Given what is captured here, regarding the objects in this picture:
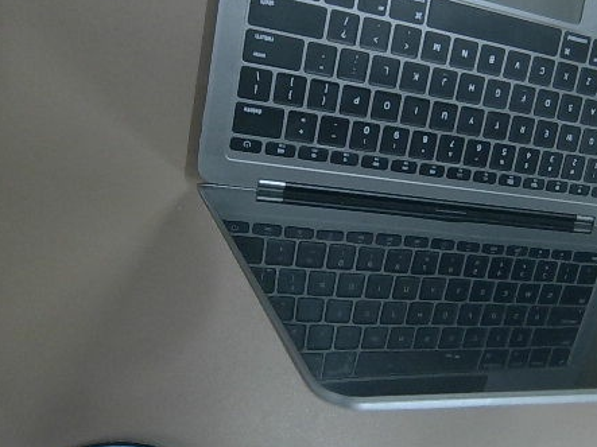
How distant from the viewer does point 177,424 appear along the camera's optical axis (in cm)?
37.1

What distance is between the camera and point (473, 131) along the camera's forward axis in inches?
14.53

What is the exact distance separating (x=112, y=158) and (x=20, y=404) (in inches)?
5.49

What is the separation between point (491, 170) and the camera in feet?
1.250

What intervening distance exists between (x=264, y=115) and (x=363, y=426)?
21.5 cm

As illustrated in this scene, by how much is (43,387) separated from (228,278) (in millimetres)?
111

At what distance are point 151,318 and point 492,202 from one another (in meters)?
0.215

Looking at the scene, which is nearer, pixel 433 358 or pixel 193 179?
pixel 433 358

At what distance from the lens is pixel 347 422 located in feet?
1.333

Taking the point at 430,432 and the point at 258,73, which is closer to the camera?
the point at 258,73

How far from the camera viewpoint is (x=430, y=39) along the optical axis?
13.62 inches

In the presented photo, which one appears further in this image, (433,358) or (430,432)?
(430,432)

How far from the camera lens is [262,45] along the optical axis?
12.62 inches

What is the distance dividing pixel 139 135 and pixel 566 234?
25.3 centimetres

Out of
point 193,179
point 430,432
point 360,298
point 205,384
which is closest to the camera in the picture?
point 360,298

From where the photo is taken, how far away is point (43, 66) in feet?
0.991

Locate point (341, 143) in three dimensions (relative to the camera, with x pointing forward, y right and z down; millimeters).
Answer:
(346, 24, -45)

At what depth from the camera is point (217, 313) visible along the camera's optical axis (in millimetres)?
360

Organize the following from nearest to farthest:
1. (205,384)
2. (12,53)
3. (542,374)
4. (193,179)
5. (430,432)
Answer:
(542,374), (12,53), (193,179), (205,384), (430,432)

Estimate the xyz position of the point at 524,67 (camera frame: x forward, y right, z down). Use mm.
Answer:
(369, 137, -94)

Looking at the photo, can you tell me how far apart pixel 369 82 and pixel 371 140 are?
32 millimetres

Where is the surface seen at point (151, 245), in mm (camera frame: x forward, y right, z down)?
(339, -78, 12)

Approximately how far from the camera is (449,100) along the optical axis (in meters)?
0.360
